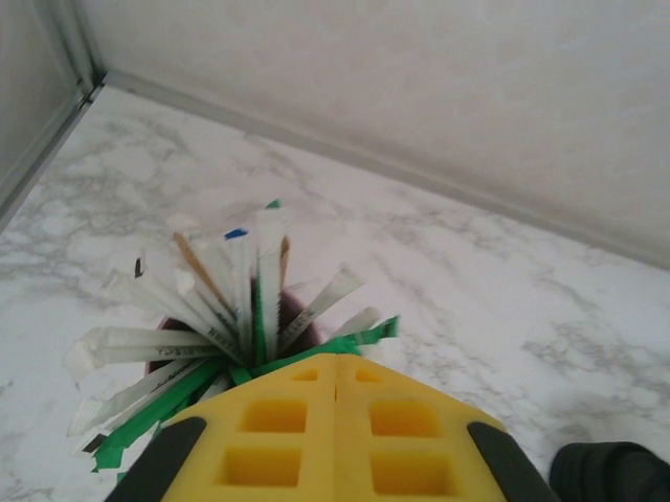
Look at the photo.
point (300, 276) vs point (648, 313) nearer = point (300, 276)
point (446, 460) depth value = 0.057 meters
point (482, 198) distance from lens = 0.542 meters
